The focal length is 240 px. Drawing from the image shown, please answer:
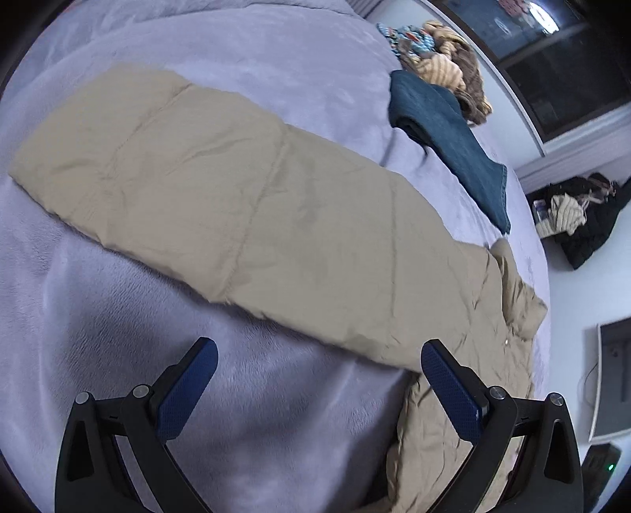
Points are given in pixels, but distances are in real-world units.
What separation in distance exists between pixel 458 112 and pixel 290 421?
623 mm

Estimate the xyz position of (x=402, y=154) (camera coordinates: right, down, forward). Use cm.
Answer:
(10.1, -13.6, 25.4)

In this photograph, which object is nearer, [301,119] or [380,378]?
[380,378]

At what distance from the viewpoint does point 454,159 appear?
1.188ft

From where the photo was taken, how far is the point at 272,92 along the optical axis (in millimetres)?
179

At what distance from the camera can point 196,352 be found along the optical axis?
3.48 inches

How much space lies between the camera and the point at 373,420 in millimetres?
152

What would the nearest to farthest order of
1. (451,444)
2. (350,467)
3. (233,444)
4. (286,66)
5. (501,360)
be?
(233,444)
(350,467)
(451,444)
(286,66)
(501,360)

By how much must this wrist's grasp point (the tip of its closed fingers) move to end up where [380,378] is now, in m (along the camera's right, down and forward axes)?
(0.047, 0.045, 0.031)

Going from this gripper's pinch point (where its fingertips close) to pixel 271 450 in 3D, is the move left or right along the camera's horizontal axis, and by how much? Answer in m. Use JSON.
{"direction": "left", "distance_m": 0.026}

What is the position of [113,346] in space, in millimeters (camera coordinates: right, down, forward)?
(-94, 36, 79)

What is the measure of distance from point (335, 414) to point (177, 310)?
4.45 inches

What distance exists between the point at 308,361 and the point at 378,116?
29.0cm

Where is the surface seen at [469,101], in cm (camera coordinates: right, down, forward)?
(36.8, -40.4, 39.4)

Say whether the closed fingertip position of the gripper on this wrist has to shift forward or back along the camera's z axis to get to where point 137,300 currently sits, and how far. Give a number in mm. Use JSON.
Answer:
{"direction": "back", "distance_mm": 39}

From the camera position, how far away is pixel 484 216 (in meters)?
0.41

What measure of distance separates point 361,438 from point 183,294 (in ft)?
0.50

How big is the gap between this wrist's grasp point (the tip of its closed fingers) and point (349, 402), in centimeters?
6.0

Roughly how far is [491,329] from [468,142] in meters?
0.42

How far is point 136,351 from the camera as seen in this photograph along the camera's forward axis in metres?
0.09

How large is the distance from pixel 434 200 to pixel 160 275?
1.019 feet

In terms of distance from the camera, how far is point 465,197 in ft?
1.21

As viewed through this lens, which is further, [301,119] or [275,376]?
[301,119]

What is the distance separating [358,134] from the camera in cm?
22.1

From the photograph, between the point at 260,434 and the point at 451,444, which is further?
the point at 451,444

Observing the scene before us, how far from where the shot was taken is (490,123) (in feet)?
3.74

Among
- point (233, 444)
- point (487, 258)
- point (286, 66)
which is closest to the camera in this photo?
point (233, 444)
